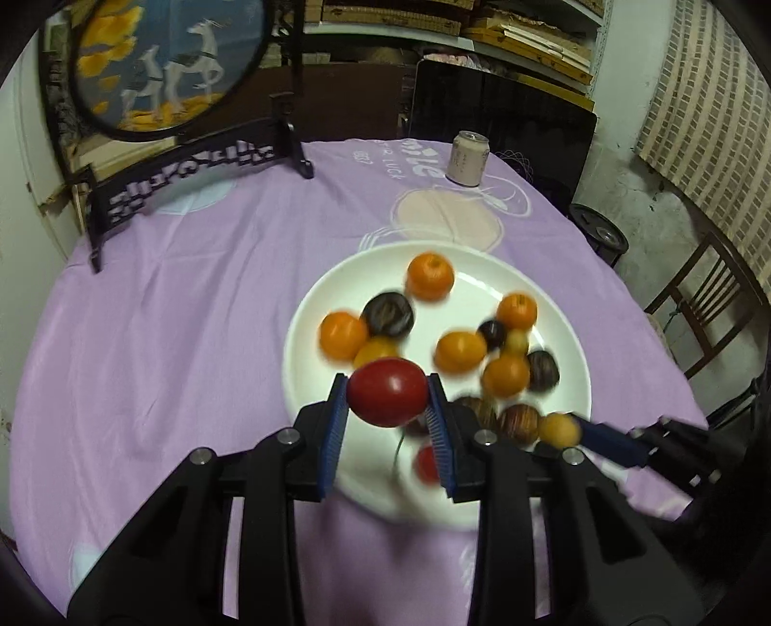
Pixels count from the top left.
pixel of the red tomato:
(388,391)
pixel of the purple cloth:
(168,337)
